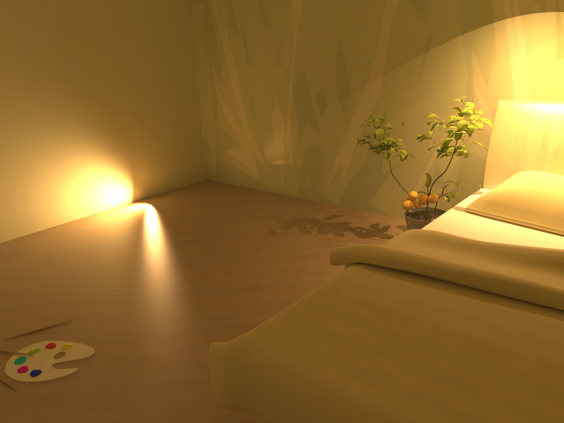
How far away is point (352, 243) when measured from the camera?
128 inches

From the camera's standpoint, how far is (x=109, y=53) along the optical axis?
3977 millimetres

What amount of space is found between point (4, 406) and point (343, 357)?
4.58 ft

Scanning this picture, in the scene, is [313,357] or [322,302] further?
[322,302]

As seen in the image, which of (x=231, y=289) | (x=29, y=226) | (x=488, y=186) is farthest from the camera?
(x=29, y=226)

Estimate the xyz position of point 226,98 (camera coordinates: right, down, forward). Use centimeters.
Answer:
(-52, -104, 450)

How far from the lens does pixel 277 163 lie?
14.1ft

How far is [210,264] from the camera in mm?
3052

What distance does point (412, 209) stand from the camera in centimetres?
308

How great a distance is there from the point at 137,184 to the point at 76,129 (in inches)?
29.1

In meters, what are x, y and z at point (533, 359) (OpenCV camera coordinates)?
(0.69, 0.41, 1.34)

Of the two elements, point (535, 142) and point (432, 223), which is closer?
point (432, 223)

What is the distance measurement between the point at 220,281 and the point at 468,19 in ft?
7.08

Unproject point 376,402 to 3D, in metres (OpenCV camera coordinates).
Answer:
(0.23, 0.47, 1.21)

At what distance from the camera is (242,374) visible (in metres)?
1.41

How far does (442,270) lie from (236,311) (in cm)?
114

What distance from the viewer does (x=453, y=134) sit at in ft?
9.12

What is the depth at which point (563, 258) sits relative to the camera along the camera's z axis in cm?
179

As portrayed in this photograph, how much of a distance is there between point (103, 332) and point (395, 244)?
145 centimetres

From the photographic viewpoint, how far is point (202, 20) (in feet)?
14.5

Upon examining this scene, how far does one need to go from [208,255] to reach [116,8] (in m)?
2.25

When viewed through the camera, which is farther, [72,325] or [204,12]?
[204,12]

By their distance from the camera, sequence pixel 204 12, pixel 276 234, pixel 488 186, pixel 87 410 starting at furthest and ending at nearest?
pixel 204 12 → pixel 276 234 → pixel 488 186 → pixel 87 410
